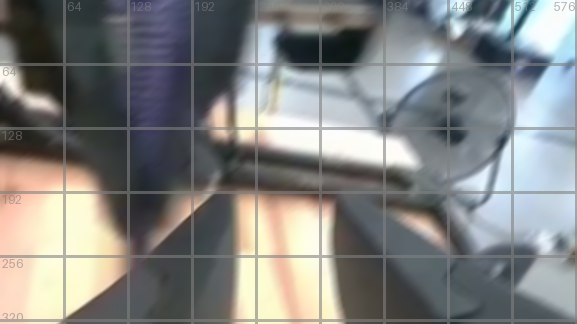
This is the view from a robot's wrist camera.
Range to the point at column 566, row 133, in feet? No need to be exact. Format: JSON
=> {"value_ft": 13}
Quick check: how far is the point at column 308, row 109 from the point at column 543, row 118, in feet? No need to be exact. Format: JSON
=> {"value_ft": 7}
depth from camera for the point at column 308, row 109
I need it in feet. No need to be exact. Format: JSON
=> {"value_ft": 9}
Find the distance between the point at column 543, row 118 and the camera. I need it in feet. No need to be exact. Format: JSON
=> {"value_ft": 13}
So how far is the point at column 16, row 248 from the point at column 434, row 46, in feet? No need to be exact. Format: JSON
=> {"value_ft": 14}
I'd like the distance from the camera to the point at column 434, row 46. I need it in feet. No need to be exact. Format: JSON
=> {"value_ft": 14}
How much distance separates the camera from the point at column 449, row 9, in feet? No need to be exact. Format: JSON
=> {"value_ft": 15}
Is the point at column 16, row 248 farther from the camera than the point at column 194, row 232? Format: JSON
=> {"value": true}
